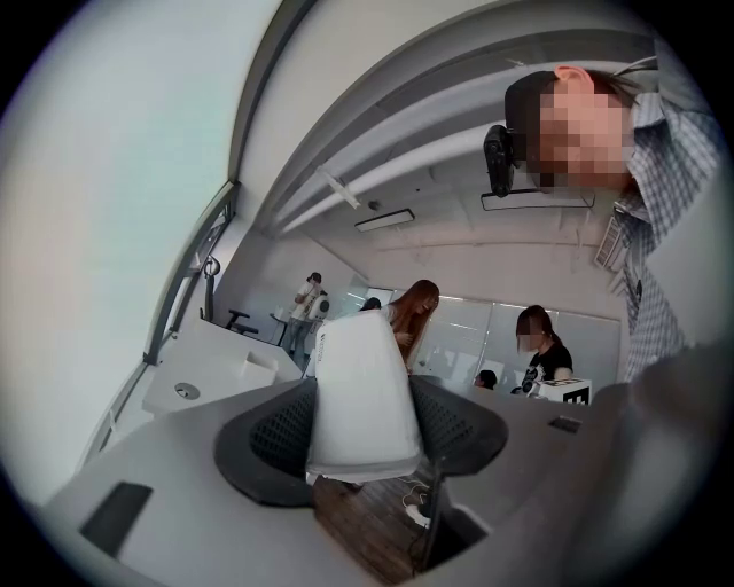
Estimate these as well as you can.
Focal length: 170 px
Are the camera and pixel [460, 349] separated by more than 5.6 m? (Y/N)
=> N
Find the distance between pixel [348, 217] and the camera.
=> about 3.87 m
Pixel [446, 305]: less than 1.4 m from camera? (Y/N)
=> N
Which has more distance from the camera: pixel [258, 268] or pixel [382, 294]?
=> pixel [382, 294]
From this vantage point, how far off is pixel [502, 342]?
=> about 2.32 m
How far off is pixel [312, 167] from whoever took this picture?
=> about 1.47 m
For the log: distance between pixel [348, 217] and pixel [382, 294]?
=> about 2.13 m
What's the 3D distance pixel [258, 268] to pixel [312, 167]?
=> about 2.35 m
